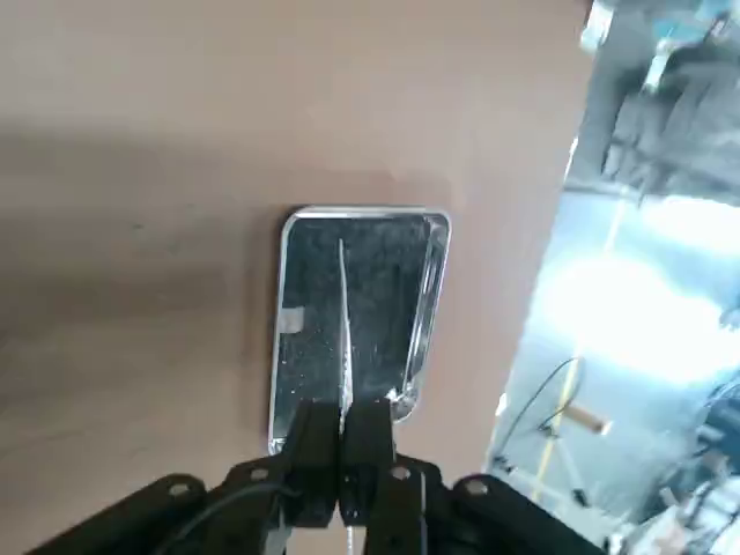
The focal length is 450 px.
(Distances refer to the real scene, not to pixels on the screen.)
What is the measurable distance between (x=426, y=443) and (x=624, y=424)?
380.7 cm

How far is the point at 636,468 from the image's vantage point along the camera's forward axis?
411.6cm

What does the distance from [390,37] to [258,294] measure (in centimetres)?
25.8

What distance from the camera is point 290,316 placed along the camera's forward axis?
427 mm

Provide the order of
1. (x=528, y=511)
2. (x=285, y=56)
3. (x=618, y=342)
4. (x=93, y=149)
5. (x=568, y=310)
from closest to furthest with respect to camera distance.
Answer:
(x=528, y=511) < (x=93, y=149) < (x=285, y=56) < (x=568, y=310) < (x=618, y=342)

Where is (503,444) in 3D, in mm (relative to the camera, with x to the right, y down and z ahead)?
(757, 946, 2594)

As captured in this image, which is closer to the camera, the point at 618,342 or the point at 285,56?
the point at 285,56

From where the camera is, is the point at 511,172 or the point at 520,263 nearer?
the point at 511,172

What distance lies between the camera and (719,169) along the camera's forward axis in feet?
3.83

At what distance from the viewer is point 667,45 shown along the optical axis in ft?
4.13

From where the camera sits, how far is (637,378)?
3567 mm

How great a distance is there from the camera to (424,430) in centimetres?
62.7

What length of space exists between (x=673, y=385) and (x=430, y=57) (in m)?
4.82

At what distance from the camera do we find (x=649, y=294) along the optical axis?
124.66 inches

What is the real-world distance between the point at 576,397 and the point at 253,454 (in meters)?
2.98

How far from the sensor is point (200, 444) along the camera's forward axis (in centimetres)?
41.3

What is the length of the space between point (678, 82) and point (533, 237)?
3.243 feet

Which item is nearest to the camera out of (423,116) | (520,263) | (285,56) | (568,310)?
(285,56)

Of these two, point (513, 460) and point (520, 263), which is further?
point (513, 460)

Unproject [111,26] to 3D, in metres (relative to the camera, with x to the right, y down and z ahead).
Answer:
(-0.164, -0.161, 0.277)

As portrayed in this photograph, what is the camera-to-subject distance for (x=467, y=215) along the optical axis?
21.08 inches

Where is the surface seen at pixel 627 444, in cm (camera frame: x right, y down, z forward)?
(221.4, 141.8, 387.0)

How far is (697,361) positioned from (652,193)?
154.48 inches
